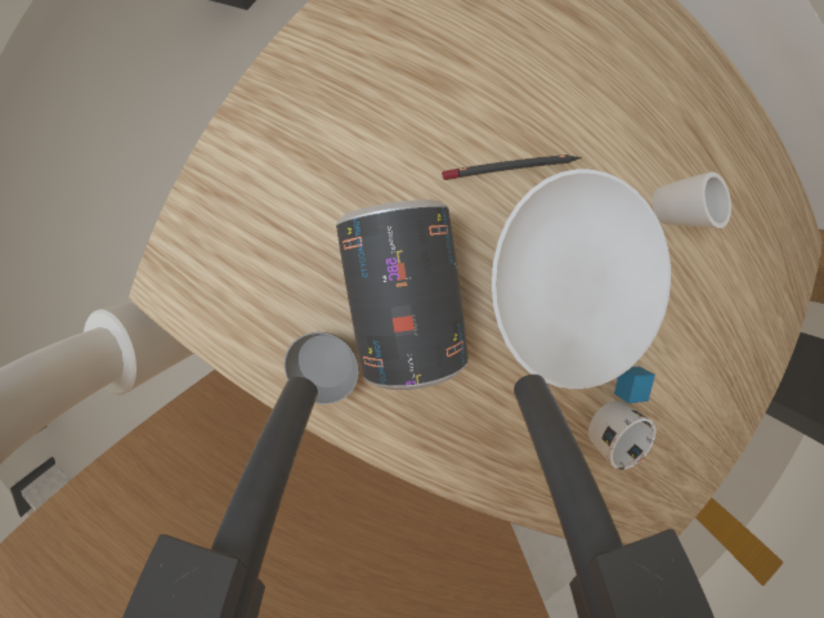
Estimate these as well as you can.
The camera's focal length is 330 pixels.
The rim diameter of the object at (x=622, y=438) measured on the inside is 51 mm.
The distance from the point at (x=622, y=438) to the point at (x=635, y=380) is 81 mm.
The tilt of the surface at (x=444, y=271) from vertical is 46 deg.
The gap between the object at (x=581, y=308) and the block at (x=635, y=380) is 28 mm.
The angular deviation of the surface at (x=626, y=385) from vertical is 1 deg.
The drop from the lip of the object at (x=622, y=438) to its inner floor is 44 mm.
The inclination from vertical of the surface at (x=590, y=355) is 45 deg.
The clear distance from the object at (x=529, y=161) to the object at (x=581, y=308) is 29 mm.
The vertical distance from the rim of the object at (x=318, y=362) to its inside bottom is 17 mm.
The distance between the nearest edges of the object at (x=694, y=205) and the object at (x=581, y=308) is 33 mm.
